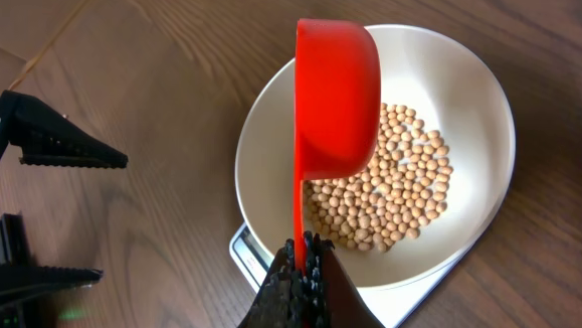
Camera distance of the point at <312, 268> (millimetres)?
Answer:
About 82 millimeters from the camera.
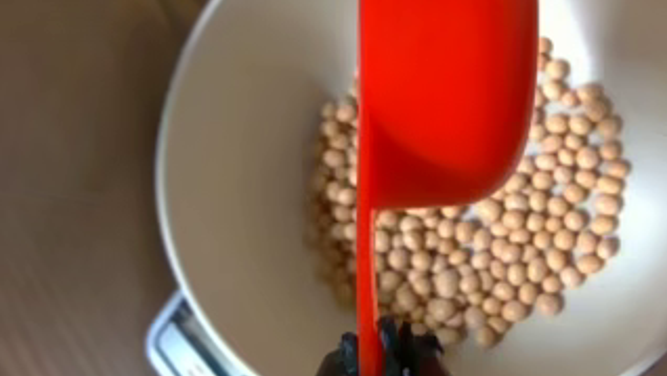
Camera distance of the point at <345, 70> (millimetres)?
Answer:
About 257 millimeters from the camera.
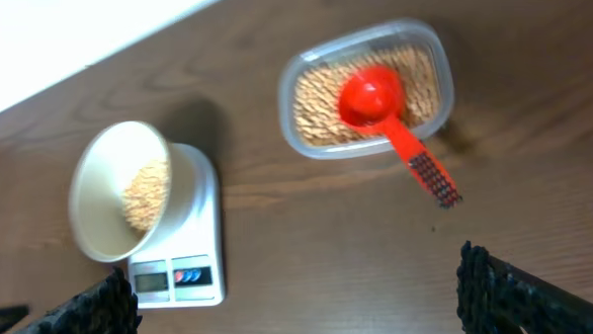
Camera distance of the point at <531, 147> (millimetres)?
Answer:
About 313 millimeters from the camera.
